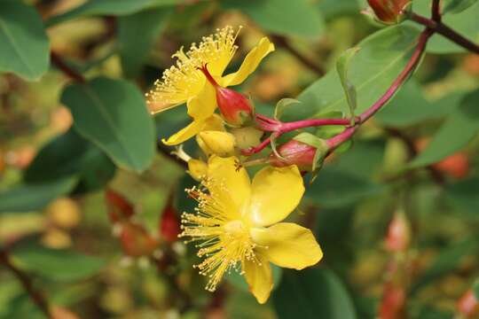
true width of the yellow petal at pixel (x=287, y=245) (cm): 1
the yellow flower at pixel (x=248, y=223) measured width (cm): 3
